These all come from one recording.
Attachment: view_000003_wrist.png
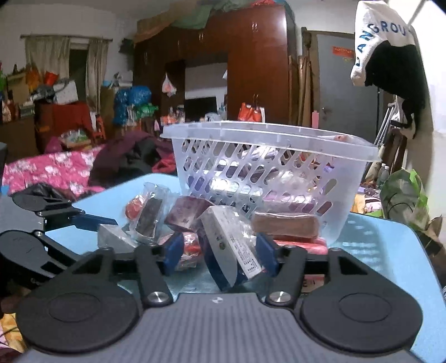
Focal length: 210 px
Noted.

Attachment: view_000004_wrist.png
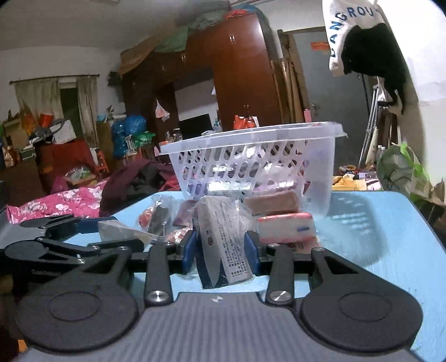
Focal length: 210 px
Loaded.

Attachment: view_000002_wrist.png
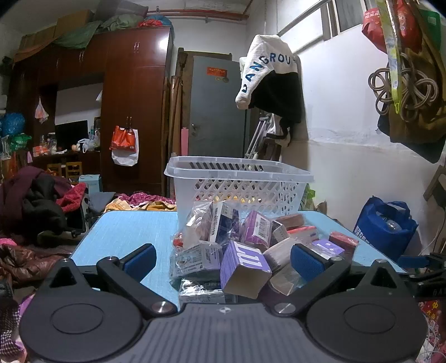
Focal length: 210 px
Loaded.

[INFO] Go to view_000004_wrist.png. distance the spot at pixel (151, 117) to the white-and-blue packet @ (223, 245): 341 centimeters.
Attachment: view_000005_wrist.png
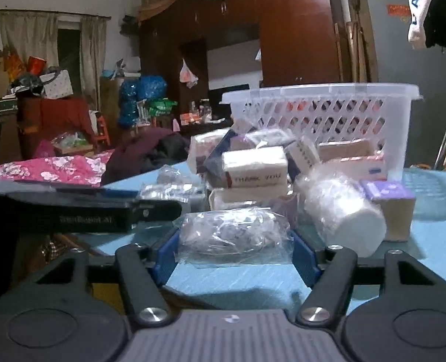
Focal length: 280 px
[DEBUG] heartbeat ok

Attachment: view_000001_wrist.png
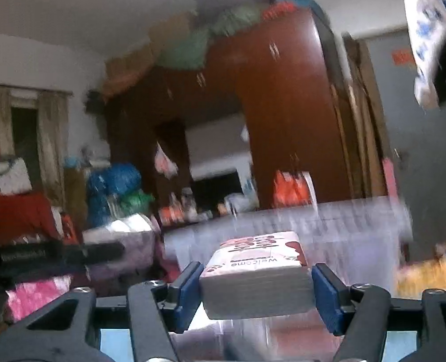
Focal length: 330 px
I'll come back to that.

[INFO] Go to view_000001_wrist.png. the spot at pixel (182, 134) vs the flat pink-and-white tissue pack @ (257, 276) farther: The spot at pixel (182, 134).
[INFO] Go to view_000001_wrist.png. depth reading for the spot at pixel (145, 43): 365 centimeters.
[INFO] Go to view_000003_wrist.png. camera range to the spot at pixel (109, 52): 285 centimeters.
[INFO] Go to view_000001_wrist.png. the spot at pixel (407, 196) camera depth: 232 centimeters.
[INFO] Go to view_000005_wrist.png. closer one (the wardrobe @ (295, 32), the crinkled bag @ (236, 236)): The crinkled bag.
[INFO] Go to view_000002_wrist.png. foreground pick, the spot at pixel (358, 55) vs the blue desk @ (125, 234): The blue desk @ (125, 234).
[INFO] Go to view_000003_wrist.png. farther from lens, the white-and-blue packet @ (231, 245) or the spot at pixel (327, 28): The spot at pixel (327, 28).
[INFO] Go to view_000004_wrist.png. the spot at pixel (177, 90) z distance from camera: 333 centimeters.
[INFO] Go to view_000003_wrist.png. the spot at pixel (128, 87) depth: 308 centimeters.
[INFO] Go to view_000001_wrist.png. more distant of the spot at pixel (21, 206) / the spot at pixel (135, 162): The spot at pixel (135, 162).
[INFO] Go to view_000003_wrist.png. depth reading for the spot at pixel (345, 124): 211 centimeters.
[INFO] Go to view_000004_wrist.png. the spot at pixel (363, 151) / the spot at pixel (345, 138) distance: 78 centimeters.
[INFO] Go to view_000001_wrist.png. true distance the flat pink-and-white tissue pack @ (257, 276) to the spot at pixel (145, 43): 403 centimeters.
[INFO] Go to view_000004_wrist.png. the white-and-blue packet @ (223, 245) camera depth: 12 centimeters.
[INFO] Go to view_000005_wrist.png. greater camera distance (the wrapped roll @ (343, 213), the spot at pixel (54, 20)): The spot at pixel (54, 20).
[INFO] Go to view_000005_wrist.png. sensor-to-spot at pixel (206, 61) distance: 350 centimeters.
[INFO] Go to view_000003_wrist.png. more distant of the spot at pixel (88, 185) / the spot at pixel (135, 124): The spot at pixel (135, 124).
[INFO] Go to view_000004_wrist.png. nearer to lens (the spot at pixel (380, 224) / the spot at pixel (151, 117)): The spot at pixel (380, 224).
